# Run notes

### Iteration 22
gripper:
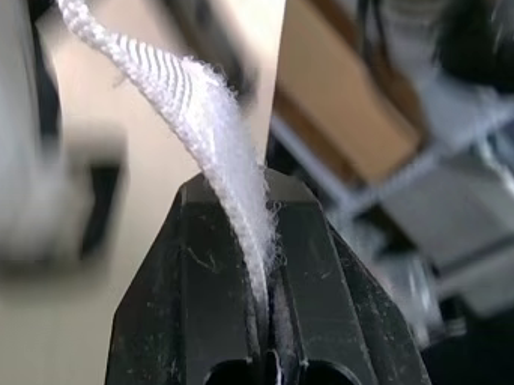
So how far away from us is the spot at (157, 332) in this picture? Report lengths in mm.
63 mm
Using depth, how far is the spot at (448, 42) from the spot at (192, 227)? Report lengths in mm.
212 mm
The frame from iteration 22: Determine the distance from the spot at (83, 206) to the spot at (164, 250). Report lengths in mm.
93 mm

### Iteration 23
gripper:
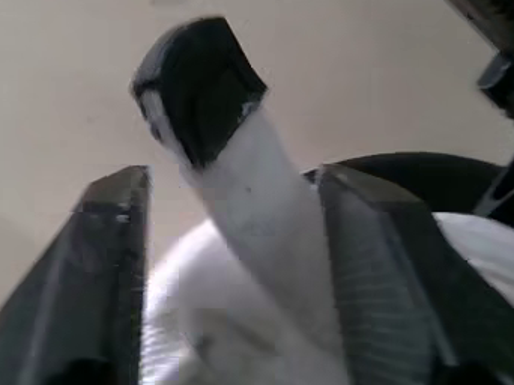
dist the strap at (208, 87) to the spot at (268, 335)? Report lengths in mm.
39 mm
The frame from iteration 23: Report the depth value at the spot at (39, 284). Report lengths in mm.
66 mm
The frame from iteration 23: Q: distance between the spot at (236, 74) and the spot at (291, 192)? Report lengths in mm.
20 mm
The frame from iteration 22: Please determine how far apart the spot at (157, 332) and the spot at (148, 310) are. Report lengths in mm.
3 mm
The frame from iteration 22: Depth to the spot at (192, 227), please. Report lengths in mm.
72 mm
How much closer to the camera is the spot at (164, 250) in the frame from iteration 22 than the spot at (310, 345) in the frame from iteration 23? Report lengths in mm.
21 mm
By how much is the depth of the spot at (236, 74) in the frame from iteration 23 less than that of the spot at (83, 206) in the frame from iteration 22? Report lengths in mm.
67 mm
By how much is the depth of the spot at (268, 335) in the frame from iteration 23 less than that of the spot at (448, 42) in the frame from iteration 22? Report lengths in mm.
159 mm
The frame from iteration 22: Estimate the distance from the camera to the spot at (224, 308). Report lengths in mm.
64 mm
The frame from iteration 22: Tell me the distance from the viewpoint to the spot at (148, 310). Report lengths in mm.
65 mm
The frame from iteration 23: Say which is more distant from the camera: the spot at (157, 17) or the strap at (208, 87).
the spot at (157, 17)
